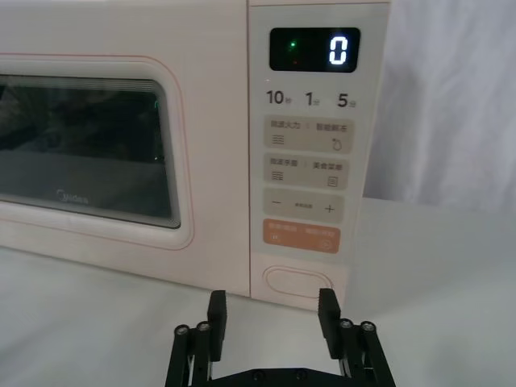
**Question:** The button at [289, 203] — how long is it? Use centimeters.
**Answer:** 5.8

